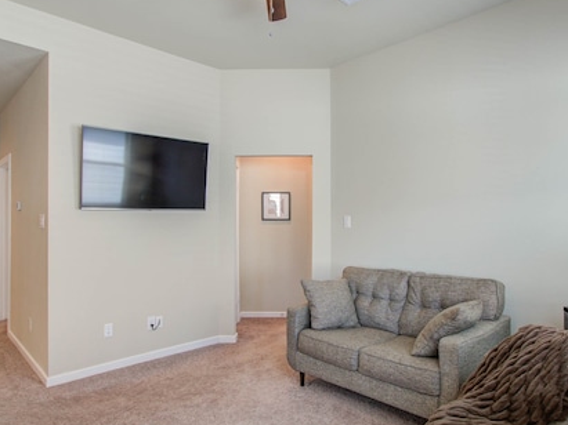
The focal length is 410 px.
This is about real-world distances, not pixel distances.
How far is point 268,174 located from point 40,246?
9.47ft

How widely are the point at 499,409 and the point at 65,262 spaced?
10.2 feet

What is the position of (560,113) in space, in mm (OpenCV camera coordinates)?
(1844, -656, 2760)

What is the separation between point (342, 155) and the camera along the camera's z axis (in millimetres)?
4108

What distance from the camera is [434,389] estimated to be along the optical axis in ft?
7.73

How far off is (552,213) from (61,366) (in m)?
3.81

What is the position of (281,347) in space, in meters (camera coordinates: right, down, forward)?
(-0.03, 1.38, 4.14)

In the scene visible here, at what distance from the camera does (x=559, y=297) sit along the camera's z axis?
8.95 feet

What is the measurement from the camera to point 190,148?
3.93 meters

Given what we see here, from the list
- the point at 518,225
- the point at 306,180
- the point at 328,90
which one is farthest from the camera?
the point at 306,180

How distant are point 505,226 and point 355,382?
5.13 feet

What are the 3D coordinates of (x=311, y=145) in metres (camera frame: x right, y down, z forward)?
(0.28, -0.69, 4.26)

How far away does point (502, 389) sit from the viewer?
5.52ft

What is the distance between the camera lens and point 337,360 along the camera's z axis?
2.82 metres

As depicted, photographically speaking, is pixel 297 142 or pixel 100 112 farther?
pixel 297 142

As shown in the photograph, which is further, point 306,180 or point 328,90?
point 306,180

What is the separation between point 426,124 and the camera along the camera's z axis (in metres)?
3.49

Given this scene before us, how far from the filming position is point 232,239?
4.32 m

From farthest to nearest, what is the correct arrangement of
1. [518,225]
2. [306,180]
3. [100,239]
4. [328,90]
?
1. [306,180]
2. [328,90]
3. [100,239]
4. [518,225]

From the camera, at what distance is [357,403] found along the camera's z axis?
9.37 feet

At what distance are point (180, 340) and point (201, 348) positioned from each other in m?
0.24

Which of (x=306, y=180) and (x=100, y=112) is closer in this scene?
(x=100, y=112)

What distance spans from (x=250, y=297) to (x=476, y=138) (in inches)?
135
